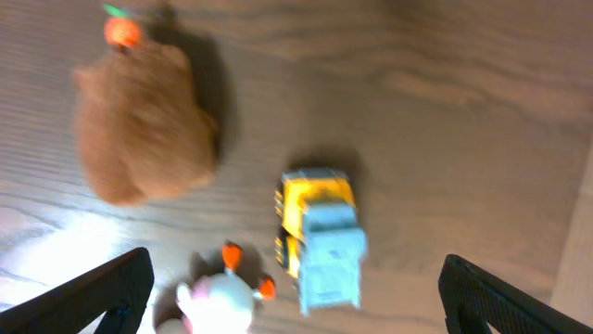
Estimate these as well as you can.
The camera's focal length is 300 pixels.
1. Tell me how far into the scene the brown plush at (145, 129) sits, measured from the camera. Report lengths in millimetres. Digits only.
181
2. Which way in the onboard image, up or down, gets the tool pointing at the brown plush at (145, 129)?
up
3. How far left/right must the TCP travel to sit in line with the brown plush at (145, 129)? Report lengths in millimetres. Digits only. Use signs: + is left.
+90
